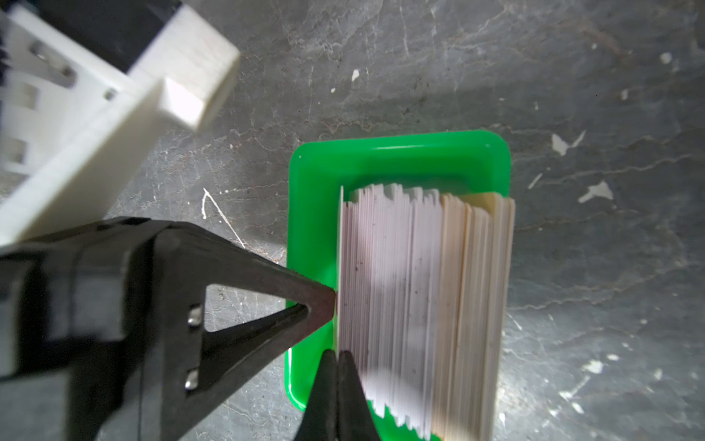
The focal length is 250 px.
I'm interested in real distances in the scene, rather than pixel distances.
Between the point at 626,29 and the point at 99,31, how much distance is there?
7.67 inches

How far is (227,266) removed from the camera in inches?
3.60

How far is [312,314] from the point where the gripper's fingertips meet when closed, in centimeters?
2.7

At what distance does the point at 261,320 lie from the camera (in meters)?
0.12

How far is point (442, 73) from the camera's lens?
0.435ft

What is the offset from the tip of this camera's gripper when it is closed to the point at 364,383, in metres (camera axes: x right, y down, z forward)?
(0.012, 0.013, 0.010)

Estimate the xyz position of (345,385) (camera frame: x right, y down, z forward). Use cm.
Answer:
(0.2, 4.6, 7.3)

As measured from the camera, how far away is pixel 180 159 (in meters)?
0.23

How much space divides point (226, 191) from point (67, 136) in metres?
0.13

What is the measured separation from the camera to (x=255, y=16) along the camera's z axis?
0.18 metres

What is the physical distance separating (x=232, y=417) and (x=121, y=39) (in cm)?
25.6

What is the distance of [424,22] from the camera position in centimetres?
13.5

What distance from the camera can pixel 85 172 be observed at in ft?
0.24

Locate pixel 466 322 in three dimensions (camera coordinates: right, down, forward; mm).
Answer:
(46, 33, 87)

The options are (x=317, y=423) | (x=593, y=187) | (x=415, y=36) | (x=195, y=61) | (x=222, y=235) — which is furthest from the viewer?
(x=222, y=235)

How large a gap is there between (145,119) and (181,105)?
1.3 cm

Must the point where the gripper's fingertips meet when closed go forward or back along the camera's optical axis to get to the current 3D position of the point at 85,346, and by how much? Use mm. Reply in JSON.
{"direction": "back", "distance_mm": 38}

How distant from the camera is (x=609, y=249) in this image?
10.7 centimetres

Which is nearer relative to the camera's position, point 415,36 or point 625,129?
point 625,129

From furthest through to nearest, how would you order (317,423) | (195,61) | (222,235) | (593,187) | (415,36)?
1. (222,235)
2. (415,36)
3. (593,187)
4. (195,61)
5. (317,423)

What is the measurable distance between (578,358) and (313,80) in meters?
0.20

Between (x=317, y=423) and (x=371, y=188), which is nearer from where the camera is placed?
(x=317, y=423)

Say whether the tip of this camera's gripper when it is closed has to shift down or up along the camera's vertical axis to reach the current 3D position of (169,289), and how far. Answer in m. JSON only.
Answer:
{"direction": "up", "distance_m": 0.030}

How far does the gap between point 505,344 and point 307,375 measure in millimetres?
106

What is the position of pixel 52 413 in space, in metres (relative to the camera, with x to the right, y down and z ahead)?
(-0.059, 0.037, 0.051)

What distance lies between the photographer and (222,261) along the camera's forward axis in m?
0.09

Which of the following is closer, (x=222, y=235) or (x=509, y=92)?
(x=509, y=92)
